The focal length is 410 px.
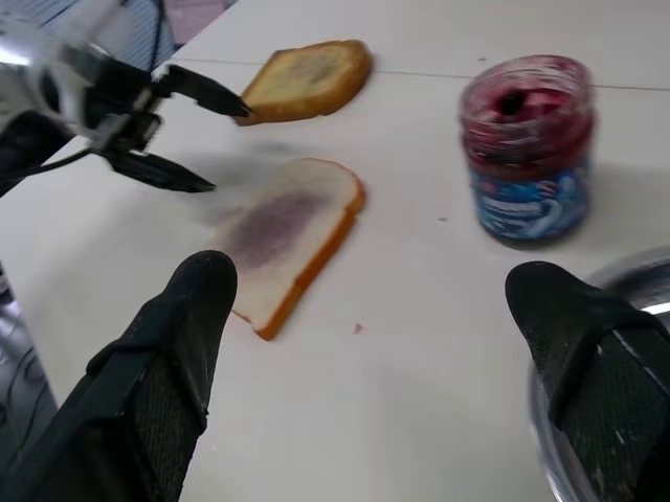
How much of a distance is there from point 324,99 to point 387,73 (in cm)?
6.8

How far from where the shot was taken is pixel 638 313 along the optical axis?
6.9cm

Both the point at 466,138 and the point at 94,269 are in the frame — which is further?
the point at 94,269

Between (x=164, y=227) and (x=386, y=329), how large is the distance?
0.246 m

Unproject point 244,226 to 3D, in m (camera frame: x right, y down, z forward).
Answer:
(-0.066, -0.019, 0.318)

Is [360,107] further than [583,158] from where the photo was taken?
Yes

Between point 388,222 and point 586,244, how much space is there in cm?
11.4

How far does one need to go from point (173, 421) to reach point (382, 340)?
0.167 metres

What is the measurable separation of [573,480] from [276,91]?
1.304 feet

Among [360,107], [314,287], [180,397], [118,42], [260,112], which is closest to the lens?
[180,397]

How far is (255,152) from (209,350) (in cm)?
33.7

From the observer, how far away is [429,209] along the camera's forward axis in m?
0.267

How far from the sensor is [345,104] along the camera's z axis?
38.9 centimetres

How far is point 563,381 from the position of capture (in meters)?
0.075

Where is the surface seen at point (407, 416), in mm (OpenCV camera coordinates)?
(36, 79, 194)

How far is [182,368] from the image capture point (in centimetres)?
6.9

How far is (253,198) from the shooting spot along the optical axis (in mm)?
335

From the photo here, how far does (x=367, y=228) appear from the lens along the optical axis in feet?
0.911

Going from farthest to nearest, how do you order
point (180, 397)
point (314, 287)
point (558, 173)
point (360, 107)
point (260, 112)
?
point (260, 112), point (360, 107), point (314, 287), point (558, 173), point (180, 397)

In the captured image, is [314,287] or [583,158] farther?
[314,287]

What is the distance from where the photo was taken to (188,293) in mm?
80

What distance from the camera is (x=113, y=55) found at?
0.290m

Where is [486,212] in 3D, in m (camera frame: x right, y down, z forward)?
(0.085, -0.021, 0.224)
